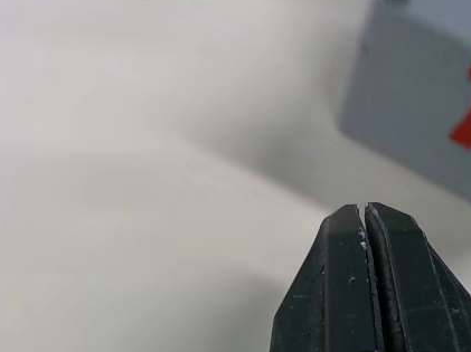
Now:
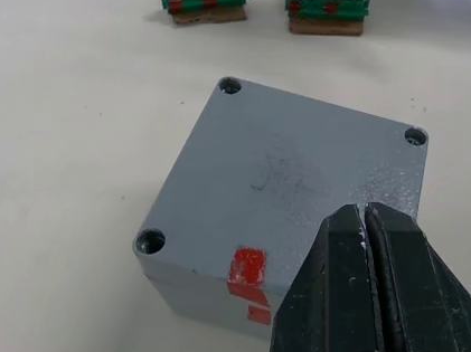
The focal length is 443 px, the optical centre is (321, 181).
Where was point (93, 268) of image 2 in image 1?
[254, 71]
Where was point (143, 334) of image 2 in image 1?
[301, 143]
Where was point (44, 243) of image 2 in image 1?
[206, 37]
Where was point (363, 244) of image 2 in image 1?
on the gripper
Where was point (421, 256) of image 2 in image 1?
on the gripper
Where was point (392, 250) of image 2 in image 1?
on the gripper
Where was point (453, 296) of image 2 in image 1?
on the gripper
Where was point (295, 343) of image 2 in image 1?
on the gripper
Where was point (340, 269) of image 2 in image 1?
on the gripper
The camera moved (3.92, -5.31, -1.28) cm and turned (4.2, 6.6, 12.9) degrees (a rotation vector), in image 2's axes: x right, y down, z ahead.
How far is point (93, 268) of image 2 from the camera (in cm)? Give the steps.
Match in image 1: (254, 71)
Lens distortion: small
With the camera's turn undone = (254, 71) rotated by (-4.2, -6.6, -12.9) degrees = (183, 126)
Parallax in y = 126 - 268 = -142 px
Pixels from centre = 126 - 181 = -55 px
Depth = (focal length * move down - pixels from centre * move ahead) / parallax = (443 * (-5.31) - (-55) * (-1.28)) / (-142) = (-2352.33 - 70.4) / (-142) = -2422.73 / (-142) = 17.1 cm
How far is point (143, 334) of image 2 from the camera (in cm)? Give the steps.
Match in image 1: (301, 143)
Lens distortion: small
With the camera's turn undone = (301, 143) rotated by (-4.2, -6.6, -12.9) degrees = (245, 186)
Parallax in y = 186 - 334 = -148 px
Pixels from centre = 186 - 181 = 5 px
Depth = (focal length * move down - pixels from centre * move ahead) / parallax = (443 * (-5.31) - 5 * (-1.28)) / (-148) = (-2352.33 - (-6.4)) / (-148) = -2345.93 / (-148) = 15.9 cm
